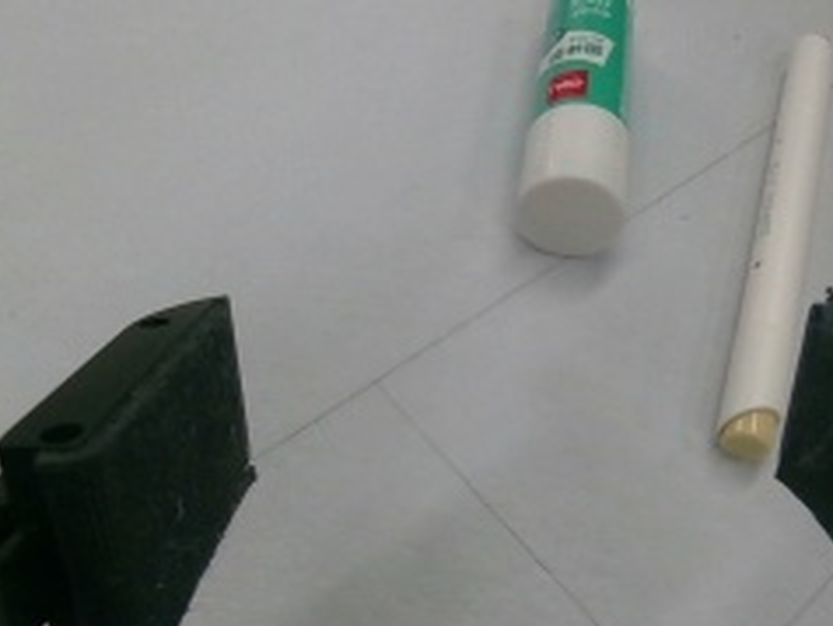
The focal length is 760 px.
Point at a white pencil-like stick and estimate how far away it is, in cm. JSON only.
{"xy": [761, 361], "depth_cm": 16.3}
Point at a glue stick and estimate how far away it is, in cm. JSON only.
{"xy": [575, 159], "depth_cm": 17.1}
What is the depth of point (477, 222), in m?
0.192
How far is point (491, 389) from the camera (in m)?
0.166
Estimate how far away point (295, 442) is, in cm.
15.6
